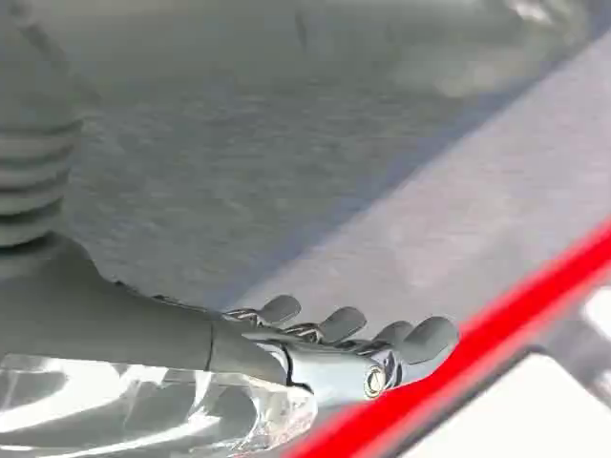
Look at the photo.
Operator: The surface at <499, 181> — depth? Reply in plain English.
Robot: From the lens, the surface at <499, 181> is about 143 centimetres away.
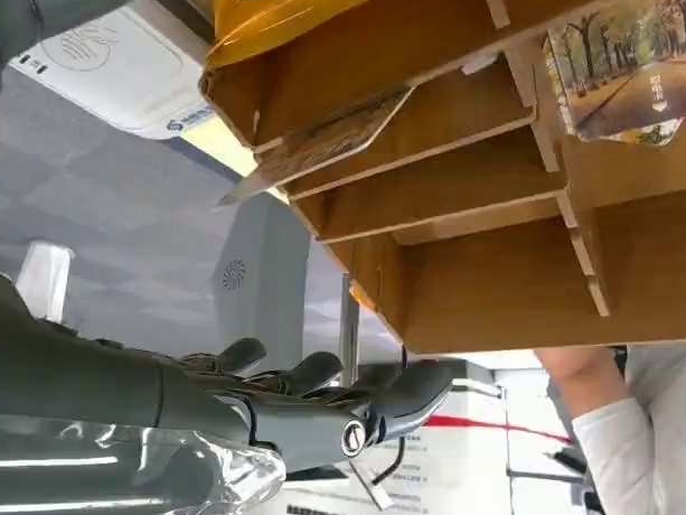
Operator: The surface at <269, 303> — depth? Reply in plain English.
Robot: From the lens, the surface at <269, 303> is about 131 centimetres away.
